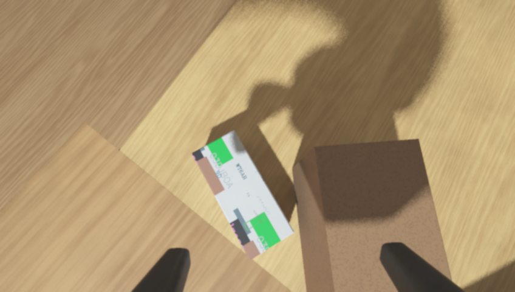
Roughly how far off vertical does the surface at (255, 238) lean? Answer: 90°.
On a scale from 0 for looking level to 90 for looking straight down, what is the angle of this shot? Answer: 76°.
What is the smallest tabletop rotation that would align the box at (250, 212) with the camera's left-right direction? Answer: 60°.
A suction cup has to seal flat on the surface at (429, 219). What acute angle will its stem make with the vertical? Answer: 0°.
